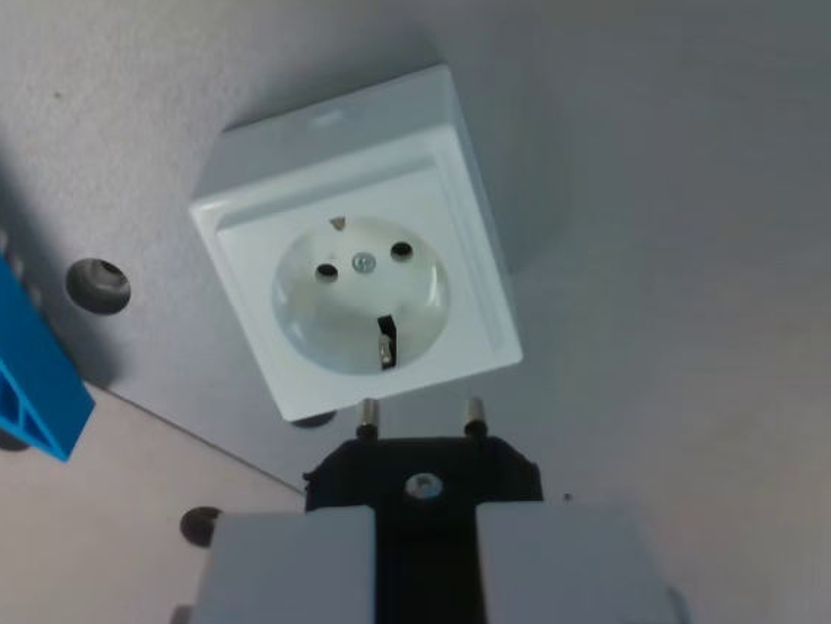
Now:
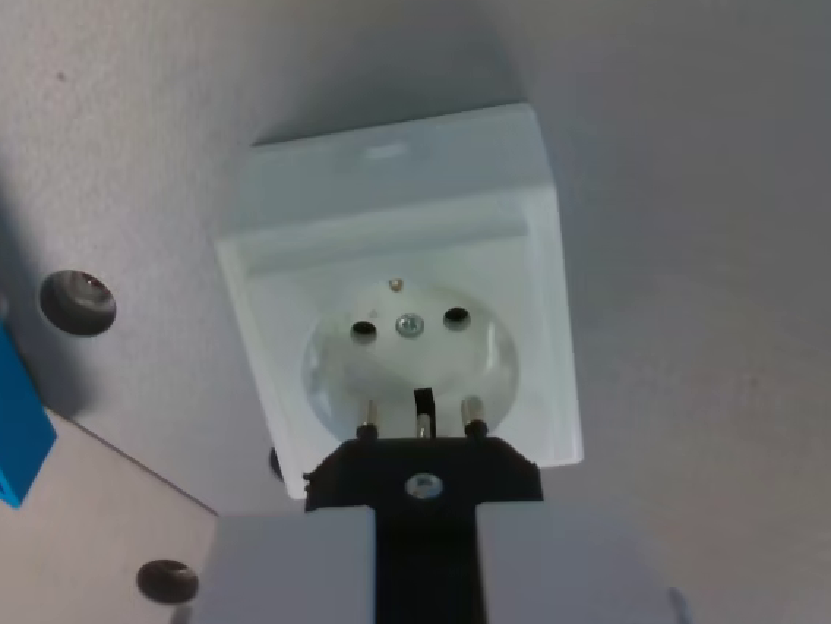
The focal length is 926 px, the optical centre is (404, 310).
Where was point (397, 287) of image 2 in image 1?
[340, 226]
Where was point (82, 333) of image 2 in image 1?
[105, 312]
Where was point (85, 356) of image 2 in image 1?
[110, 332]
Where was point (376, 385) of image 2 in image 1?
[343, 317]
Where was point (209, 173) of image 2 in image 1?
[190, 161]
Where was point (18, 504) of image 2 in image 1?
[65, 458]
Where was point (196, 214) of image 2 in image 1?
[184, 197]
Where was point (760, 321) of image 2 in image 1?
[678, 230]
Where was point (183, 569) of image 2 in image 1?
[217, 515]
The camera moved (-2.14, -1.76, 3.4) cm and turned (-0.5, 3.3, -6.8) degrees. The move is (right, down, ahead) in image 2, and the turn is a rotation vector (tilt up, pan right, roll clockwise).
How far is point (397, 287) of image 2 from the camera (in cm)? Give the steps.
In image 1: (340, 226)
Lens distortion: small
With the camera's turn undone = (340, 226) rotated by (0.5, -3.3, 6.8) degrees = (297, 207)
Parallax in x = 297 − 397 = -100 px
Pixels from centre = 297 − 404 = -107 px
Depth = (focal length × move right − pixels from centre × move ahead) / parallax = (926 × (-2.14) − (-107) × 3.4) / (-100) = (-1981.64 − (-363.8)) / (-100) = -1617.84 / (-100) = 16.2 cm
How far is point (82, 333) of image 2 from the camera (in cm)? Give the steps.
In image 1: (105, 312)
Lens distortion: small
With the camera's turn undone = (105, 312) rotated by (0.5, -3.3, 6.8) degrees = (47, 265)
Parallax in y = 265 − 333 = -68 px
Pixels from centre = 265 − 310 = -45 px
Depth = (focal length × move down − pixels from centre × move ahead) / parallax = (926 × (-1.76) − (-45) × 3.4) / (-68) = (-1629.76 − (-153)) / (-68) = -1476.76 / (-68) = 21.7 cm
